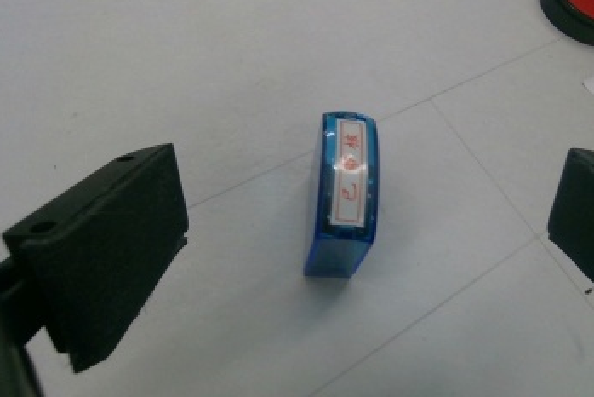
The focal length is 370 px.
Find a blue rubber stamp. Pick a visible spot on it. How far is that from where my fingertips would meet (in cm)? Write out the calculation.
Where the fingertips would meet: at (358, 176), depth ~ 10.8 cm
Blue rubber stamp: at (346, 169), depth ~ 11.6 cm
Ahead = object depth - fingertip depth = 11.6 - 10.8 = 0.8 cm
Right of the fingertips ~ -0.3 cm
Down from the fingertips ~ -0.3 cm
Total distance = sqrt(ahead**2 + right**2 + down**2) = sqrt(0.8**2 + (-0.3)**2 + (-0.3)**2) = 0.9 cm
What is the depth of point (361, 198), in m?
0.114
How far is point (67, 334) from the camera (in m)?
0.058
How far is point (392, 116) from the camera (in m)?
0.197
